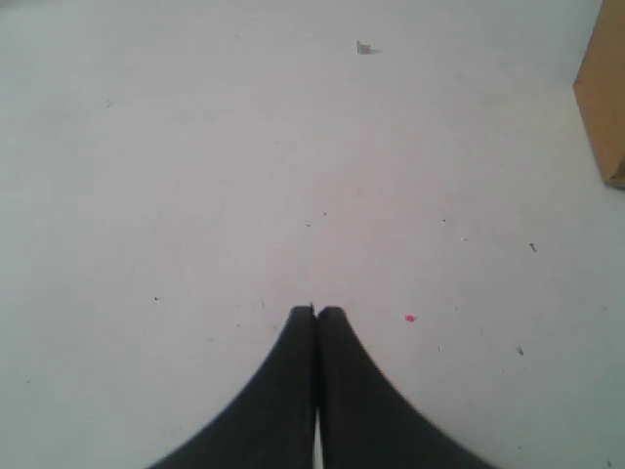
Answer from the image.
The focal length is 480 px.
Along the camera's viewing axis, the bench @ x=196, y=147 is 0.350 m out.
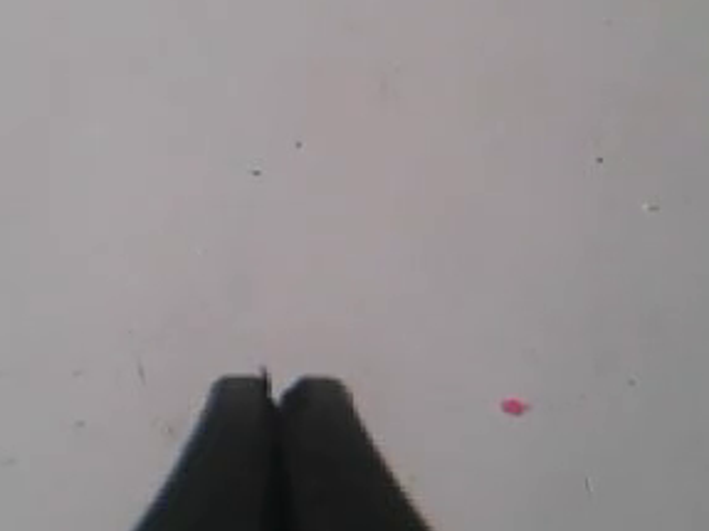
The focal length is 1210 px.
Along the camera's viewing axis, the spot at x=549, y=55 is 0.309 m out.
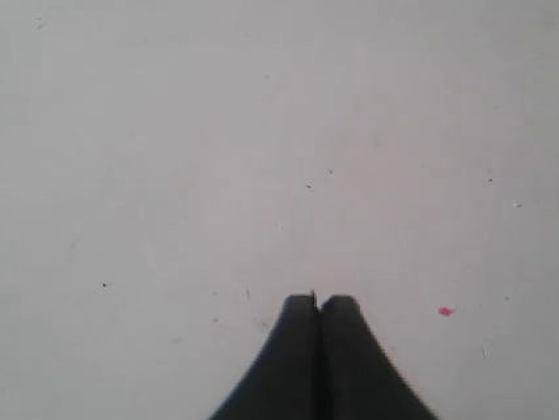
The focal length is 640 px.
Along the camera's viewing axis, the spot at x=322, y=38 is 0.359 m out.
